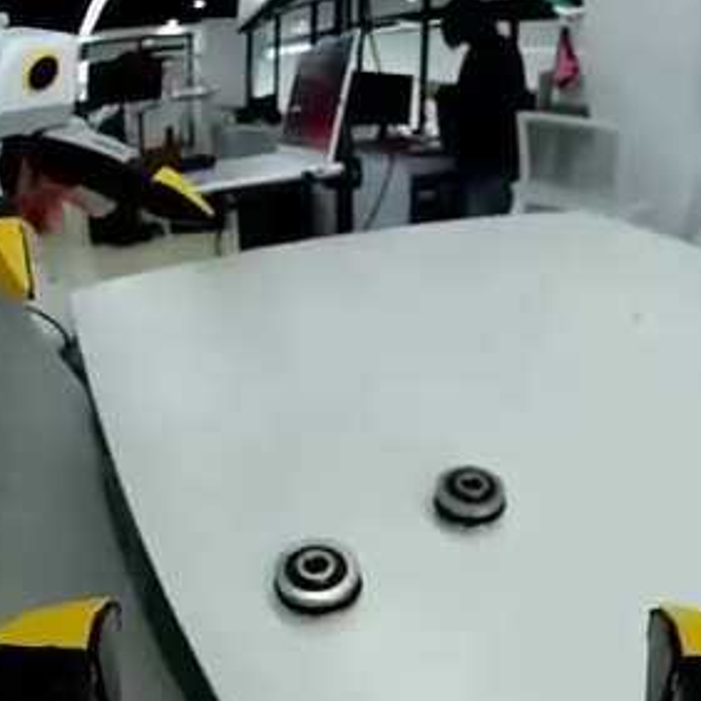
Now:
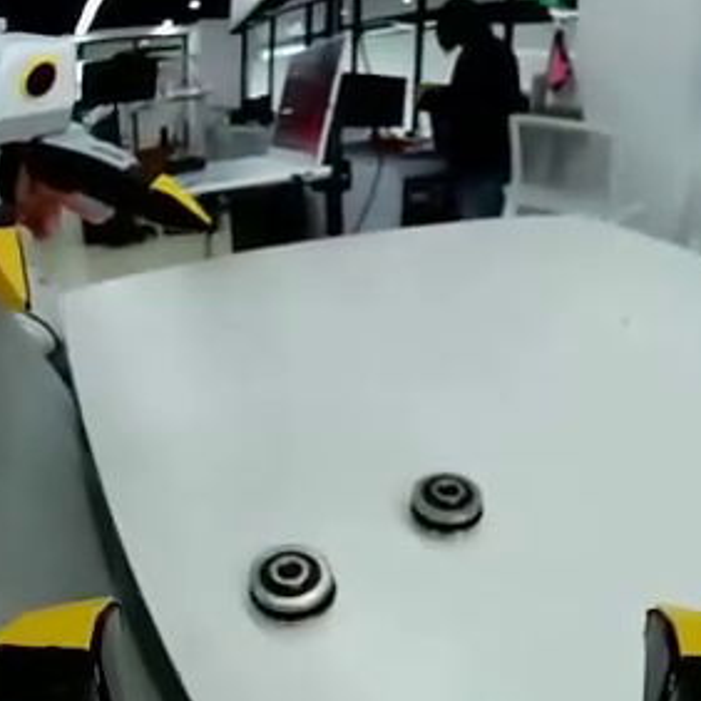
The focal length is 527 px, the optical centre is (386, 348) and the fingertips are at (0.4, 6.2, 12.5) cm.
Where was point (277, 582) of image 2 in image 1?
[303, 577]
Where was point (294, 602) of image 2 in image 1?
[320, 597]
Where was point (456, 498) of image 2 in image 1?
[479, 491]
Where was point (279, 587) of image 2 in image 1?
[305, 582]
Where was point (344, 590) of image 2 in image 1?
[369, 585]
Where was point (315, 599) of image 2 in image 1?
[341, 594]
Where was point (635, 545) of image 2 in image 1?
[651, 539]
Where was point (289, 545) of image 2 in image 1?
[315, 540]
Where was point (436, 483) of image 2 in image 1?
[459, 476]
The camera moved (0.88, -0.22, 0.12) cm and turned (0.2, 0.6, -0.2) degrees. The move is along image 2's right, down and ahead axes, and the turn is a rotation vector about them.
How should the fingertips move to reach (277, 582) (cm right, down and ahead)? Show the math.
Same point in image 1: (303, 577)
Lens distortion: too large to triangulate
Depth ≈ 23.5 cm
Right of the camera ≈ -5.3 cm
Down from the camera ≈ 11.4 cm
From the fingertips = (right, down, depth) - fingertips = (-5.3, 11.4, 23.5) - (0.4, 6.2, 12.5) = (-5.7, 5.2, 11.0) cm
Between the fingers? no
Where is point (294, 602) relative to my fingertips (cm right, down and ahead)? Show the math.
Same point in image 1: (320, 597)
Lens distortion: too large to triangulate
Depth ≈ 22.8 cm
Right of the camera ≈ -4.4 cm
Down from the camera ≈ 12.1 cm
From the fingertips = (right, down, depth) - fingertips = (-4.4, 12.1, 22.8) - (0.4, 6.2, 12.5) = (-4.8, 5.9, 10.3) cm
Between the fingers? no
